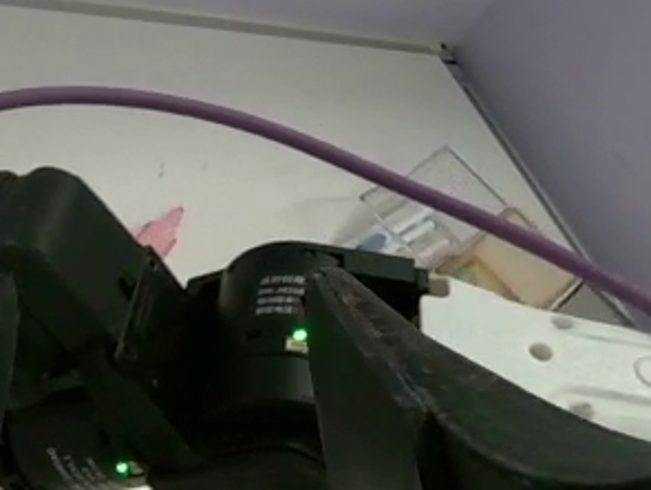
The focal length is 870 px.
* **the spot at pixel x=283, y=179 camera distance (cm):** 75
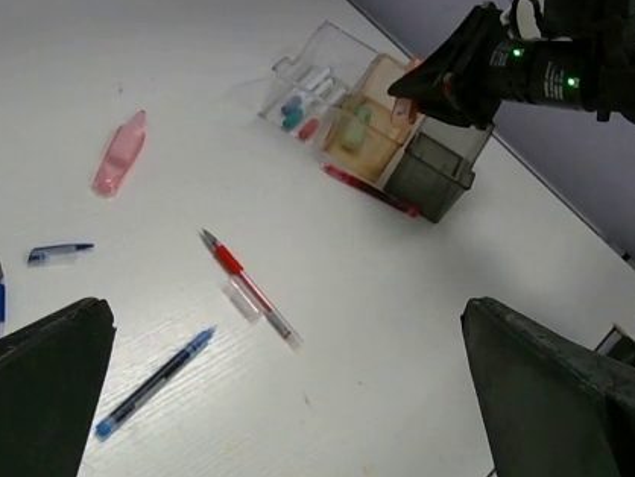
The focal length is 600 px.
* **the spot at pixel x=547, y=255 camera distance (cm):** 71
